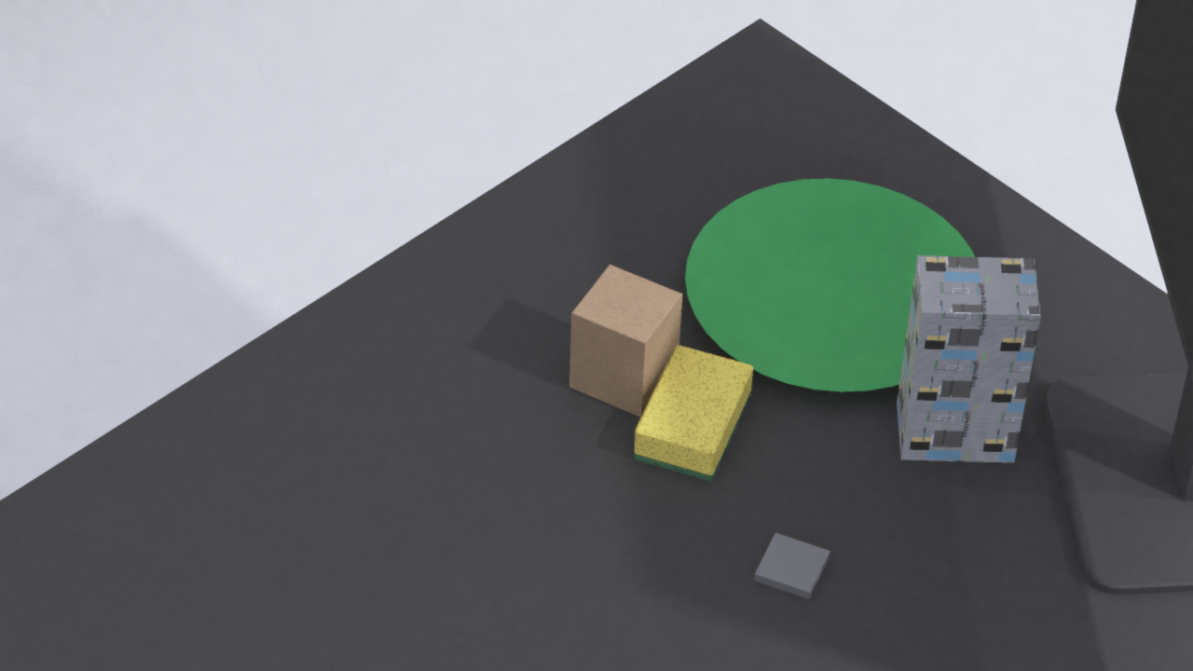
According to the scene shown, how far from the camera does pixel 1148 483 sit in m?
2.54

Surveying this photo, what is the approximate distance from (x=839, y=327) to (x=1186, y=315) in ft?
1.04

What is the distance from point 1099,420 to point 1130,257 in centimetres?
137.6

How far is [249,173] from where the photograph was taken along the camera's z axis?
3985 millimetres

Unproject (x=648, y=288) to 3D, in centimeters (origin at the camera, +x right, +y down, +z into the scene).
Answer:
(4.1, -3.7, 256.1)

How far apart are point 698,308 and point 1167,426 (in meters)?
0.39

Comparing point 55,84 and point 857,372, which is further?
point 55,84

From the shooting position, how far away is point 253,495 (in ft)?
8.26

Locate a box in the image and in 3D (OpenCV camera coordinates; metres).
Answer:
(967, 358), at (0.285, 0.018, 2.472)

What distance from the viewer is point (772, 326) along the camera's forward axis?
265.1cm

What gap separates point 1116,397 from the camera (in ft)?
8.53

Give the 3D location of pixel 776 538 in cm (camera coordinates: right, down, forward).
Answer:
(13.9, 15.7, 249.0)

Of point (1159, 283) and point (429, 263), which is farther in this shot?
point (1159, 283)

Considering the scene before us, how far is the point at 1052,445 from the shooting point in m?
2.57

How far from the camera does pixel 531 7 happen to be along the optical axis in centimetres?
421.5

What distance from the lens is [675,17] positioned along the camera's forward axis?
4210 millimetres

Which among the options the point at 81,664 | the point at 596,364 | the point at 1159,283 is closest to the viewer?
the point at 81,664

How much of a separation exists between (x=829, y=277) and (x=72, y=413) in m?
1.29
